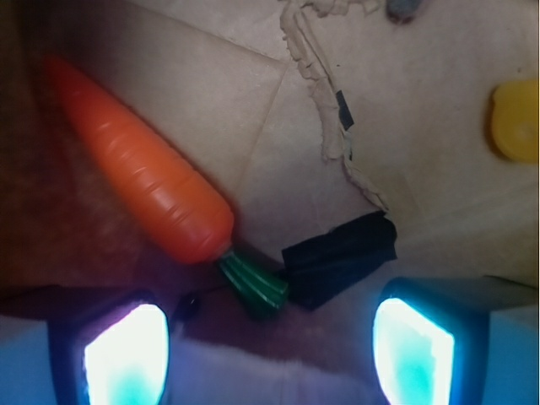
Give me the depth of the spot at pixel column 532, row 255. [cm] 11.3
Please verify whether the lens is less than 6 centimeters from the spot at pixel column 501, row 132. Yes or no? No
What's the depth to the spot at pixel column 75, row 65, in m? 0.103
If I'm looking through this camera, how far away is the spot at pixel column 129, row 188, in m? 0.099
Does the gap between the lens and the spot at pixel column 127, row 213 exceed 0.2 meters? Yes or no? No
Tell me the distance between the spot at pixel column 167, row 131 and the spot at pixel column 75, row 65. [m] 0.045
